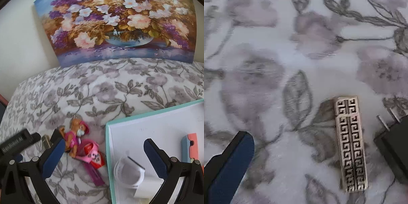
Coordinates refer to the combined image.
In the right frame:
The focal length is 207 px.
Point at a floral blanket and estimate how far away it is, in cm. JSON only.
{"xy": [234, 13], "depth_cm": 20.2}
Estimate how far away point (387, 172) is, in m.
0.171
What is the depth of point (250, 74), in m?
0.183
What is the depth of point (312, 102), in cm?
18.3
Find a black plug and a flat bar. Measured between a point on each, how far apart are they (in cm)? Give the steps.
Black plug: at (394, 144), depth ≈ 15.5 cm
Flat bar: at (351, 144), depth ≈ 16.2 cm
Offset in the image plane ≈ 3.4 cm
Depth offset = 16.2 - 15.5 = 0.7 cm
Straight-line distance = sqrt(offset in the image plane^2 + depth offset^2) = sqrt(3.4^2 + 0.7^2) = 3.5 cm
